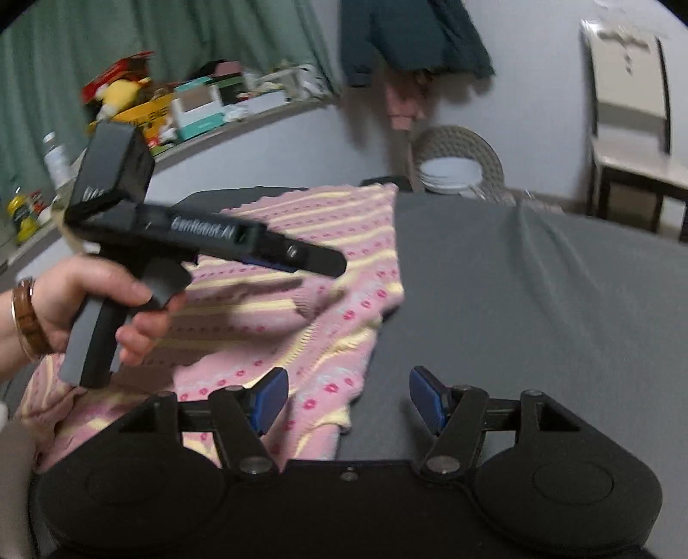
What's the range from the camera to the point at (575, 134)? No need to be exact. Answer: 95 cm.
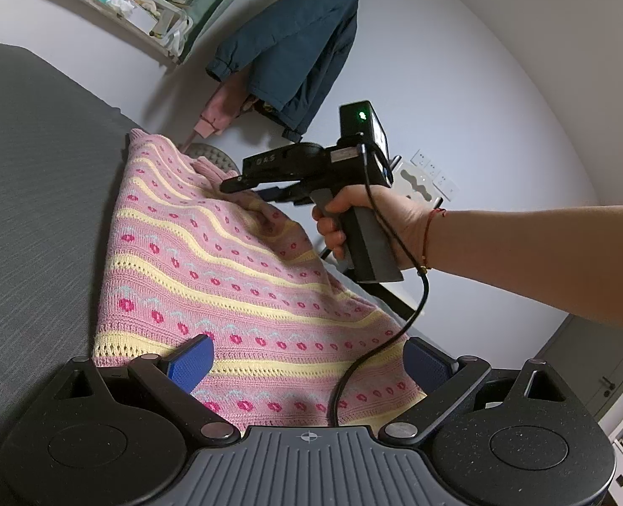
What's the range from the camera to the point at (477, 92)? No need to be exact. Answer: 137 cm.
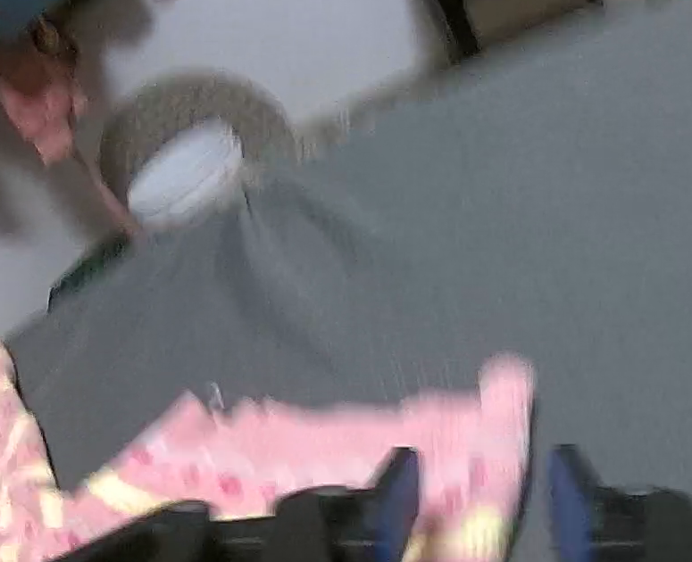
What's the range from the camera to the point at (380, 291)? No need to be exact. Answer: 29 cm.
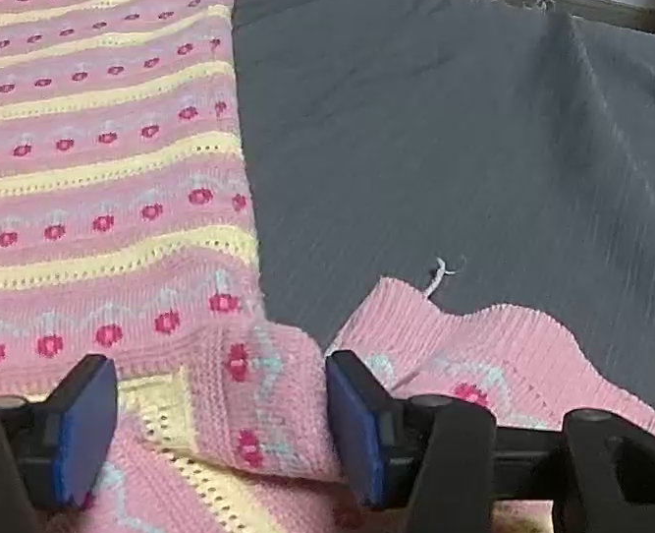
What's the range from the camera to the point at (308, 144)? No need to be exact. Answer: 25 cm.
